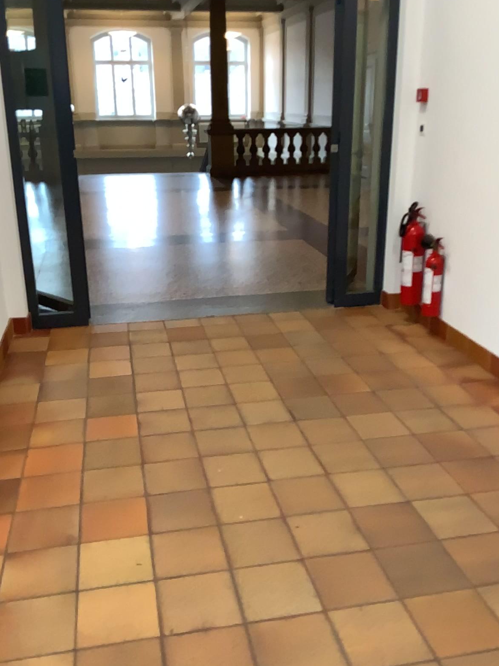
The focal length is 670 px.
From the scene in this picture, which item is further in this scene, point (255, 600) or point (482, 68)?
point (482, 68)

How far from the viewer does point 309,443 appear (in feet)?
10.2

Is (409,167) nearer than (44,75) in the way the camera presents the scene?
No

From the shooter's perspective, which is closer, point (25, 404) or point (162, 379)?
point (25, 404)

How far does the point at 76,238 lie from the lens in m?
4.56

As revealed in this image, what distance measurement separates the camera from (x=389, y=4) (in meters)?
4.41

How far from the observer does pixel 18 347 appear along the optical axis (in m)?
4.21

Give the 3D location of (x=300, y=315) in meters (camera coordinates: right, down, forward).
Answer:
(0.37, -0.13, 4.85)

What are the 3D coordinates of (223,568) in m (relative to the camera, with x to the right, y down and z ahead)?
(-0.09, 0.79, 2.30)

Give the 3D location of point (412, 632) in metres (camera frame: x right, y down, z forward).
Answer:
(0.49, 0.89, 2.04)

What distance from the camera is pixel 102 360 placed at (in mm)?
4059

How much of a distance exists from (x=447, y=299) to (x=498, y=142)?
3.74 ft

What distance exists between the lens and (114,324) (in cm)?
466

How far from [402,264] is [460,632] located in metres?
2.97

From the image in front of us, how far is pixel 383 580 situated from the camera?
2.25 meters

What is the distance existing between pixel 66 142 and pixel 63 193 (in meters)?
0.33

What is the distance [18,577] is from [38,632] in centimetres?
27

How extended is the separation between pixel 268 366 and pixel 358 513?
149 centimetres

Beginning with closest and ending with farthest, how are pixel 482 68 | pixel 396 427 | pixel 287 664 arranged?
pixel 287 664, pixel 396 427, pixel 482 68

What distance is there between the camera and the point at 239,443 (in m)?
3.11

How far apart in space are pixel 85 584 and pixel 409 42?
3.87 metres

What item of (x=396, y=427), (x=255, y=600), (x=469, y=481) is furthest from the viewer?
(x=396, y=427)

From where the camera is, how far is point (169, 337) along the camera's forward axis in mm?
4424
